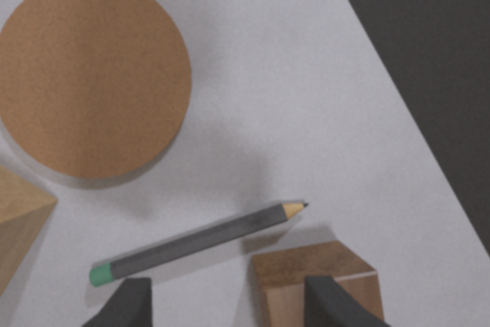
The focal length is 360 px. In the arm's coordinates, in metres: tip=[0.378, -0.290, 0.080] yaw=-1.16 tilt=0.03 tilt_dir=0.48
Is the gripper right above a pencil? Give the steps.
Pencil: at (193, 243)
Where the gripper would land: (221, 238)
Error right in the picture ≈ -0.014 m
Error up in the picture ≈ -0.002 m
Picture right, in the arm's axes = (cos(yaw), sin(yaw)) = (cos(-1.16), sin(-1.16)) = (0.399, -0.917)
Picture up, in the arm's axes = (-sin(yaw), cos(yaw)) = (0.917, 0.399)
Move = error right × picture right + error up × picture up = -0.014 × (0.399, -0.917) + (-0.002) × (0.917, 0.399) = (-0.007, 0.012) m
New position = tip + move = (0.378, -0.290) + (-0.007, 0.012) = (0.371, -0.278) m
Length of the move = √((-0.007)² + 0.012²) = 0.014 m
Lined up (within 0.02 m)? 0.014 < 0.02, so yes
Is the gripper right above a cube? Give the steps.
Cube: at (311, 260)
Where the gripper would land: (221, 238)
Error right in the picture ≈ 0.041 m
Error up in the picture ≈ -0.006 m
Picture right, in the arm's axes = (cos(yaw), sin(yaw)) = (cos(-1.16), sin(-1.16)) = (0.399, -0.917)
Picture up, in the arm's axes = (-sin(yaw), cos(yaw)) = (0.917, 0.399)
Move = error right × picture right + error up × picture up = 0.041 × (0.399, -0.917) + (-0.006) × (0.917, 0.399) = (0.011, -0.040) m
New position = tip + move = (0.378, -0.290) + (0.011, -0.040) = (0.389, -0.330) m
Length of the move = √(0.011² + (-0.040)²) = 0.041 m
Lined up (within 0.02 m)? 0.041 ≥ 0.02, so no
